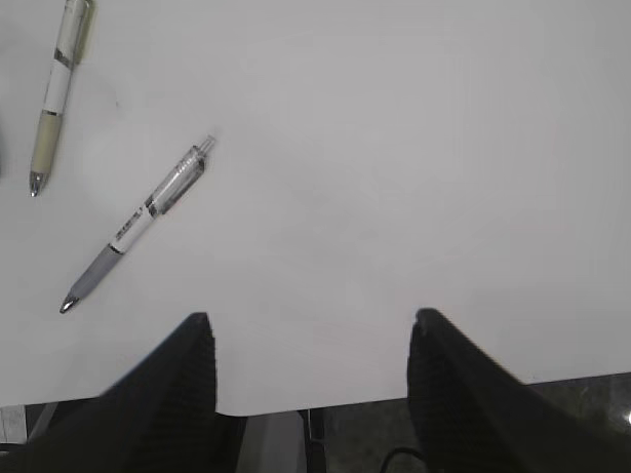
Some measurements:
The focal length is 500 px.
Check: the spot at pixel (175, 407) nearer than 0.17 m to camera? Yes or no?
yes
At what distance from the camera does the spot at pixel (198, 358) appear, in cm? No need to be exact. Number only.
10
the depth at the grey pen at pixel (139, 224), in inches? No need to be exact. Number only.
13
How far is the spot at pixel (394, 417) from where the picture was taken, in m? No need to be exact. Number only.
1.16
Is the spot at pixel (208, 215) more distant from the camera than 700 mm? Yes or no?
no
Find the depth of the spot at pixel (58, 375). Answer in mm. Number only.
342
